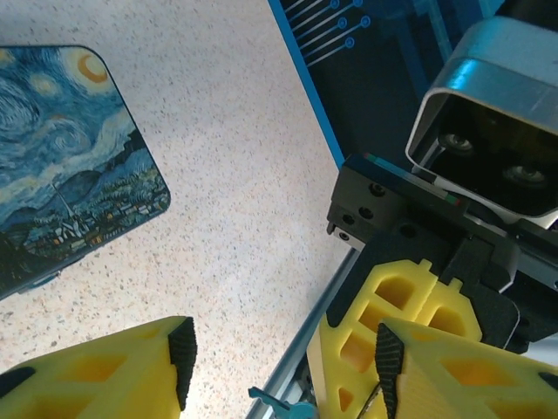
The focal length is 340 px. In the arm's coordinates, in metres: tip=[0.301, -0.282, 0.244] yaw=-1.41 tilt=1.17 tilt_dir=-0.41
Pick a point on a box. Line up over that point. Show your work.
Box: at (61, 167)
Going straight down, the gripper lands at: (14, 344)
Offset right in the picture ≈ -0.024 m (as if seen from straight overhead; perspective puts the point's pixel right of the landing spot)
Offset up in the picture ≈ 0.098 m
Picture right, in the arm's axes = (cos(yaw), sin(yaw)) = (cos(-1.41), sin(-1.41)) = (0.160, -0.987)
Picture up, in the arm's axes = (-sin(yaw), cos(yaw)) = (0.987, 0.160)
Move = offset right × picture right + offset up × picture up = -0.024 × (0.160, -0.987) + 0.098 × (0.987, 0.160) = (0.093, 0.039) m
Target = tip + move = (0.301, -0.282) + (0.093, 0.039) = (0.394, -0.243) m
Length of the move = √(0.093² + 0.039²) = 0.101 m
Lined up before the move (within 0.02 m)? 0.101 ≥ 0.02, so no
